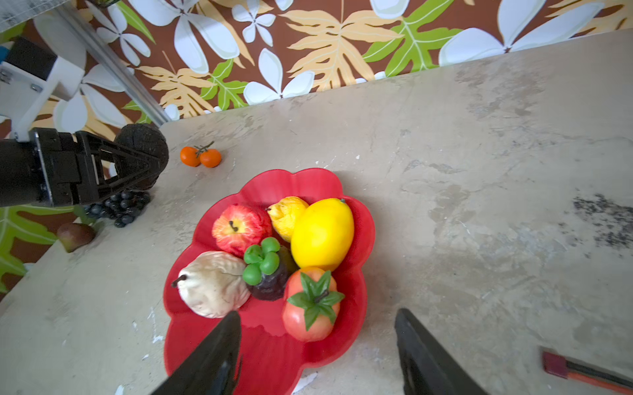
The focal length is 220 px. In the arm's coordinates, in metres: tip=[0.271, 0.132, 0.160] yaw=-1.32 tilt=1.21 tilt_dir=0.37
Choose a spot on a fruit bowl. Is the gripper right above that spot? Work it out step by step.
Fruit bowl: at (275, 357)
Spot straight below the gripper: (366, 367)
Error right in the image: about -0.086 m
Error up in the image: about 0.011 m
Image right, in the arm's axes = (cos(yaw), sin(yaw)) = (cos(-1.32), sin(-1.32)) = (0.248, -0.969)
Image up, in the arm's axes = (-sin(yaw), cos(yaw)) = (0.969, 0.248)
Move = error right * image right + error up * image up = -0.086 * (0.248, -0.969) + 0.011 * (0.969, 0.248) = (-0.011, 0.086) m
Target = tip + move = (0.271, 0.132) + (-0.011, 0.086) = (0.260, 0.218) m
Distance to move = sqrt((-0.011)^2 + 0.086^2) = 0.087 m
Lined up (within 0.02 m)? 0.087 >= 0.02, so no
